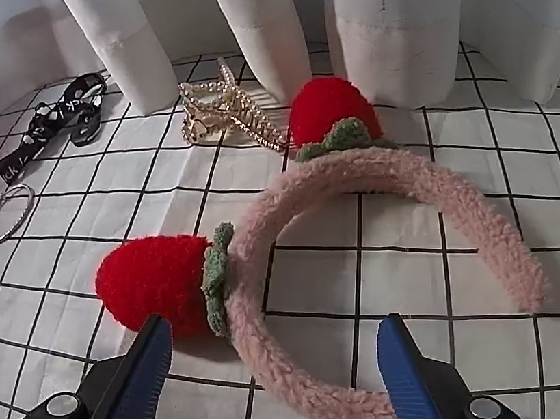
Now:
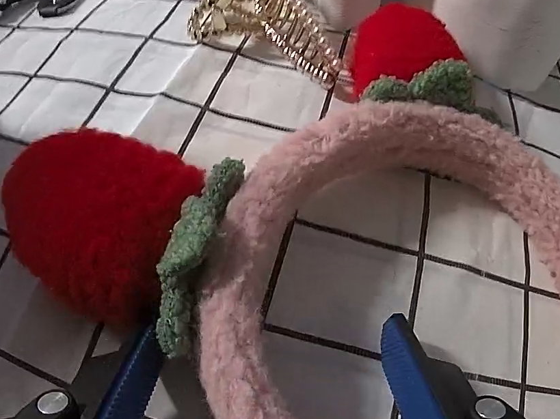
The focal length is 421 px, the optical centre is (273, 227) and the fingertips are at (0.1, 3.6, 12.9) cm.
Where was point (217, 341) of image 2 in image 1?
[236, 319]
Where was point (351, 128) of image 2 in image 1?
[289, 184]
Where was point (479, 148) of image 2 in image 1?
[381, 168]
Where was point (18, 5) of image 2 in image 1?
[54, 139]
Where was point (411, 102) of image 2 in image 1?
[327, 154]
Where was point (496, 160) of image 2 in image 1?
[395, 172]
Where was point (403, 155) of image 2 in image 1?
[332, 189]
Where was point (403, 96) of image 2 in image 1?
[320, 152]
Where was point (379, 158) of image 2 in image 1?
[317, 195]
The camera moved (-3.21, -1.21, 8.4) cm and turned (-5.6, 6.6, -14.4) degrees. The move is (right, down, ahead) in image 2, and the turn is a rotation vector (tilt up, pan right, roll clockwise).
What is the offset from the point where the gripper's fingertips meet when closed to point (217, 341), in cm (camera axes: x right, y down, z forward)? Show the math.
In image 1: (236, 319)
Lens distortion: small
With the camera's turn undone = (236, 319) rotated by (5.6, -6.6, 14.4) degrees = (171, 260)
Parallax in y = 260 - 341 = -81 px
Pixels from centre = 260 - 227 = 33 px
Depth = (focal length * move down - pixels from centre * move ahead) / parallax = (421 * (-1.21) - 33 * 8.4) / (-81) = (-509.41 - 277.2) / (-81) = -786.61 / (-81) = 9.7 cm
Right of the camera = (x - centre x) * depth / focal length = (217 - 273) * 9.7 / 421 = -1.3 cm
Down from the camera = (y - centre y) * depth / focal length = (341 - 227) * 9.7 / 421 = 2.6 cm
Offset = (right, down, depth) - fingertips = (-1.3, 2.6, 9.7) - (0.1, 3.6, 12.9) = (-1.4, -1.0, -3.2) cm
Between the fingers? maybe
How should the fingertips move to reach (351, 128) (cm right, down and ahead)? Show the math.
In image 1: (289, 184)
Lens distortion: small
With the camera's turn undone = (289, 184) rotated by (5.6, -6.6, 14.4) degrees = (256, 142)
Parallax in x = 256 - 351 = -95 px
Pixels from centre = 256 - 273 = -17 px
Depth = (focal length * move right - pixels from centre * move ahead) / parallax = (421 * (-3.21) - (-17) * 8.4) / (-95) = (-1351.41 - (-142.8)) / (-95) = -1208.61 / (-95) = 12.7 cm
Right of the camera = (x - centre x) * depth / focal length = (351 - 273) * 12.7 / 421 = 2.4 cm
Down from the camera = (y - centre y) * depth / focal length = (128 - 227) * 12.7 / 421 = -3.0 cm
Offset = (right, down, depth) - fingertips = (2.4, -3.0, 12.7) - (0.1, 3.6, 12.9) = (2.3, -6.6, -0.2) cm
Between the fingers? no
